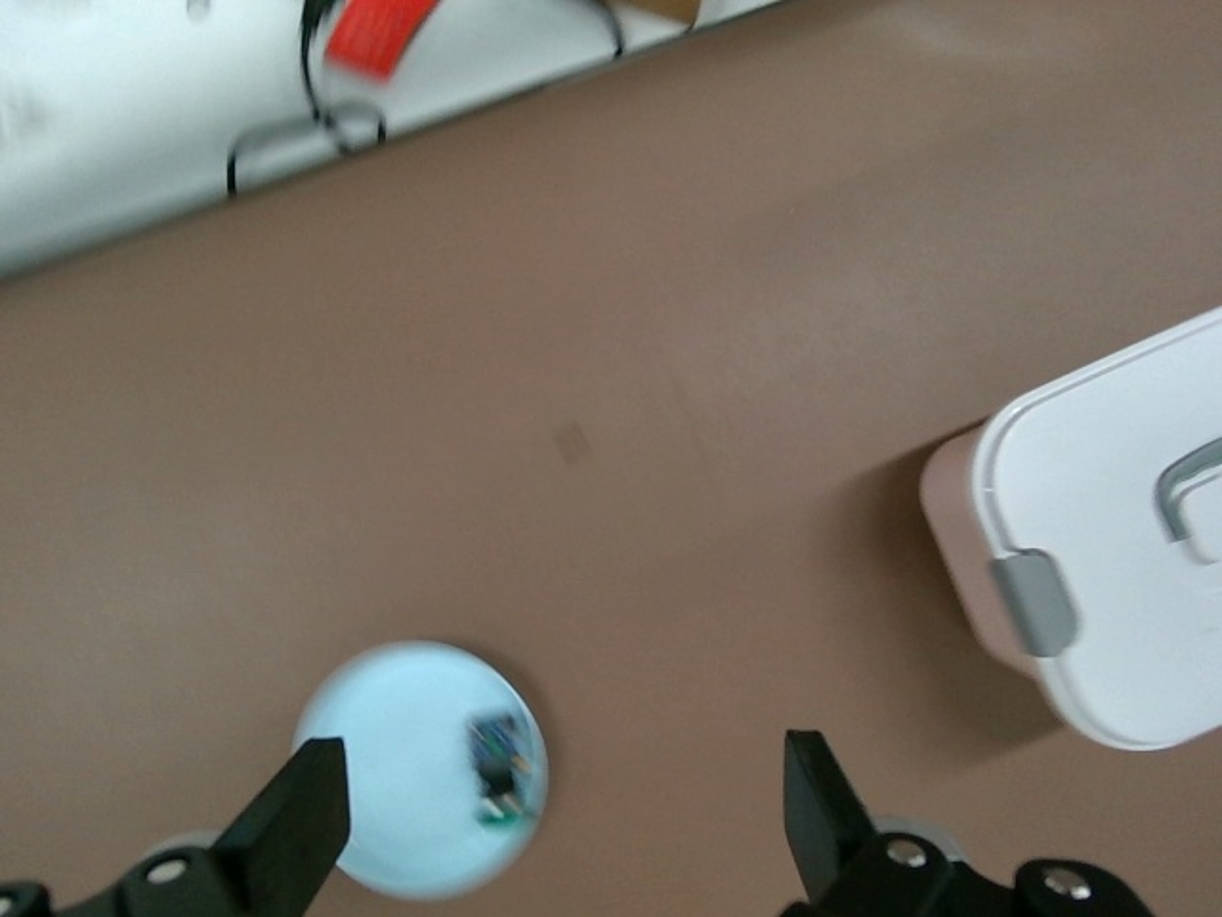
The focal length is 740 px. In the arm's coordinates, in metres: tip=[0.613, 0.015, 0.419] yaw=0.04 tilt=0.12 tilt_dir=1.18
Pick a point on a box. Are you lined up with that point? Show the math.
Box: pixel (1108, 574)
Going straight down, the gripper lands at: (578, 558)
Gap right in the picture: about 0.329 m
Gap up in the picture: about -0.004 m
Picture right, in the arm's axes = (cos(yaw), sin(yaw)) = (cos(0.04), sin(0.04)) = (0.999, 0.040)
Picture up, in the arm's axes = (-sin(yaw), cos(yaw)) = (-0.040, 0.999)
Move = gap right * picture right + gap up * picture up = 0.329 * (0.999, 0.040) + (-0.004) * (-0.040, 0.999) = (0.329, 0.009) m
New position = tip + move = (0.613, 0.015) + (0.329, 0.009) = (0.942, 0.024) m
Distance to move = sqrt(0.329^2 + 0.009^2) = 0.329 m
Lined up (within 0.02 m)? 0.329 >= 0.02, so no
